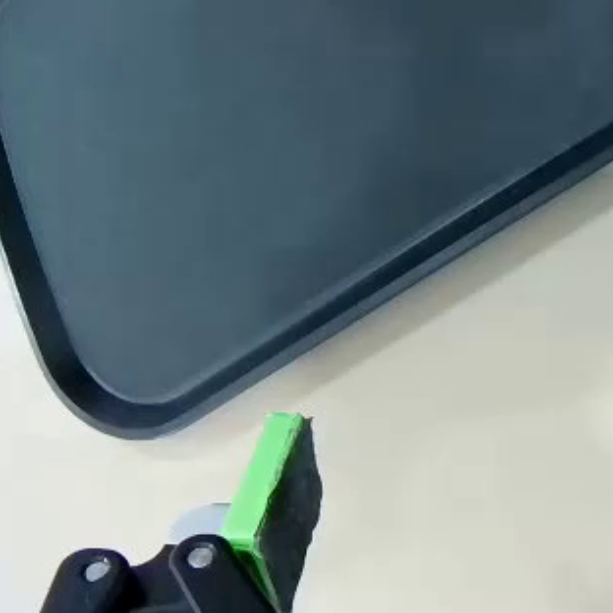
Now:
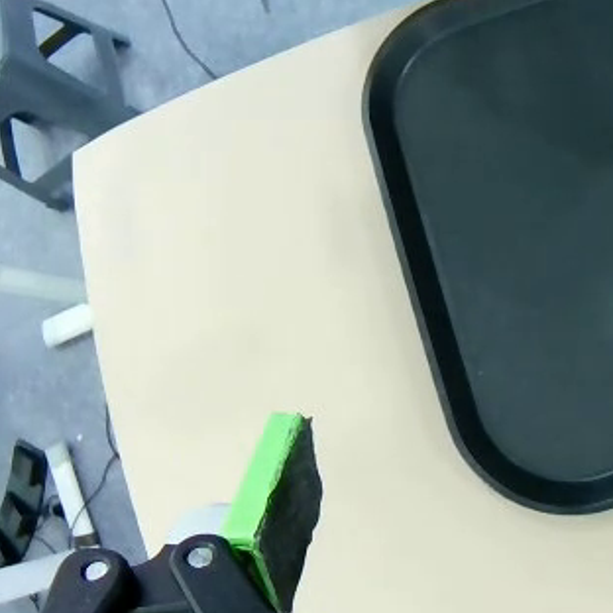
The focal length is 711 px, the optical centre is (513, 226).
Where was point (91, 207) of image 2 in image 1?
out of view
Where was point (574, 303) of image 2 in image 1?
[135, 195]
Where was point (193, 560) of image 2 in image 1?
on the gripper
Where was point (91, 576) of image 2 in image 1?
on the gripper
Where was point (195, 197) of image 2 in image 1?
out of view
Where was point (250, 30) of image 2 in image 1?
hidden
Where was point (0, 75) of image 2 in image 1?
out of view
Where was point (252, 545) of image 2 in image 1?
on the gripper
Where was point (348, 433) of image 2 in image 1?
out of view
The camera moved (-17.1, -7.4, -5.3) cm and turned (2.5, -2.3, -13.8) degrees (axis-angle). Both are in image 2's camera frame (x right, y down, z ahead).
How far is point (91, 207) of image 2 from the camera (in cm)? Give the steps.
In image 1: out of view, so can't triangulate
Estimated depth ~ 37.4 cm
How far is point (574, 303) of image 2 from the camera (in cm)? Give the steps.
In image 1: (135, 195)
Lens distortion: too large to triangulate
Estimated depth ~ 33.1 cm
